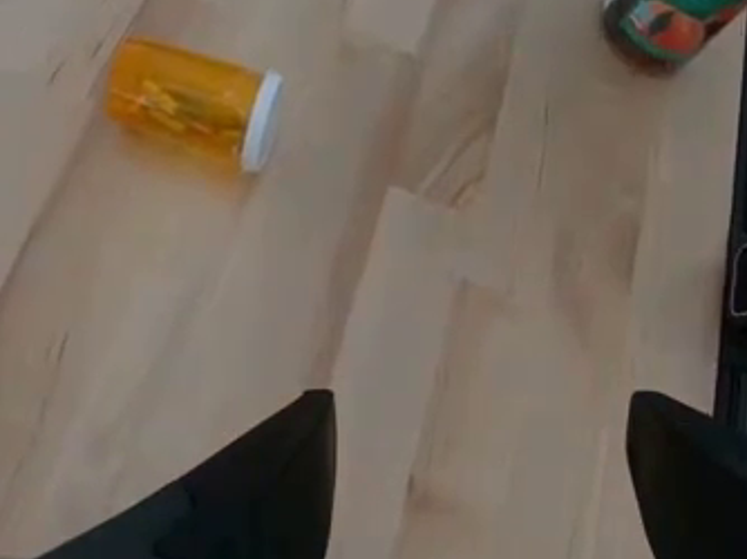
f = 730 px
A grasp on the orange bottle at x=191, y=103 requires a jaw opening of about 4 cm.
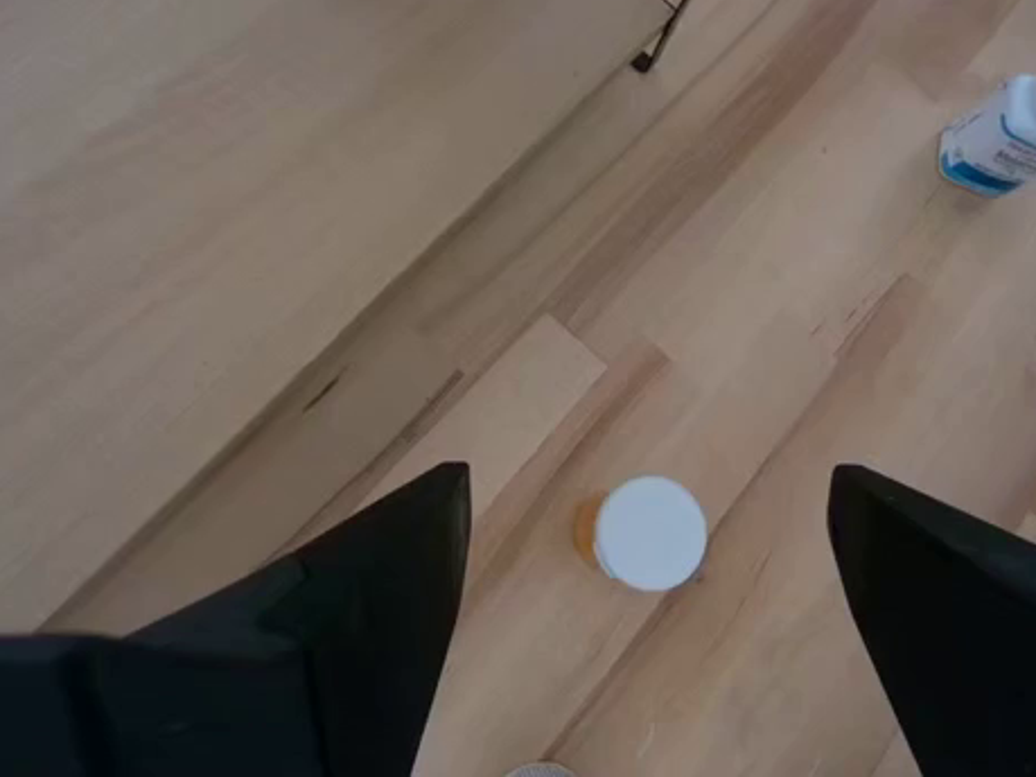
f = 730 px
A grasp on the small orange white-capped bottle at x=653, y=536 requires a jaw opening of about 5 cm.
